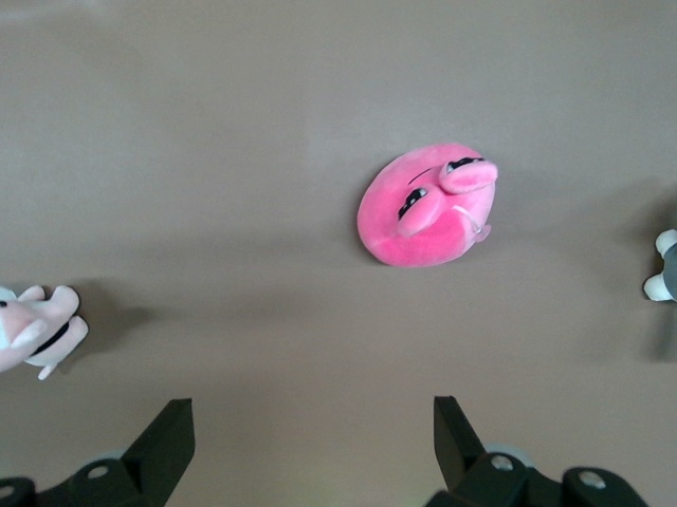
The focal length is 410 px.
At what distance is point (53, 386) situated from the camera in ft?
2.191

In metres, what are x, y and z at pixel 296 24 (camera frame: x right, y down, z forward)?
(-0.063, -0.330, 0.581)

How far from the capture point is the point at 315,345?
2.162ft

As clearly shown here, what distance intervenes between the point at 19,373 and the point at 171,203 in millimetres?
385

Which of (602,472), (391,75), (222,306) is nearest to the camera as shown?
(602,472)

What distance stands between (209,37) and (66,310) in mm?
454

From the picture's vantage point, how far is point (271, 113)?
0.601 meters

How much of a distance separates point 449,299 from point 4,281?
70.1 centimetres

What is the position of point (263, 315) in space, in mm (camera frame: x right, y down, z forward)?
(-123, 96, 650)

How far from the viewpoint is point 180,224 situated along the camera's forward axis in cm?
62.6

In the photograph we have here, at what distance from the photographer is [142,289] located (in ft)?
2.111

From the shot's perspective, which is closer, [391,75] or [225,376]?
[391,75]

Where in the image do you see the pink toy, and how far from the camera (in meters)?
(423, 207), 0.451 meters

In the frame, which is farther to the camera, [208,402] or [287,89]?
[208,402]

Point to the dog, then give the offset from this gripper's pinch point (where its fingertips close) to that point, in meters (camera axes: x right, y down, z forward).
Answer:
(37, 330), offset (-0.383, 0.038, 0.362)

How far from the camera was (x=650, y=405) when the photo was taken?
0.672 meters

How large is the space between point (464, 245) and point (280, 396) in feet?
1.270

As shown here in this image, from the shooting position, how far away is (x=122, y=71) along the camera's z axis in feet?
1.932

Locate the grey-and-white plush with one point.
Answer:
(671, 274)

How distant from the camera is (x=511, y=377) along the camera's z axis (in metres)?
0.666
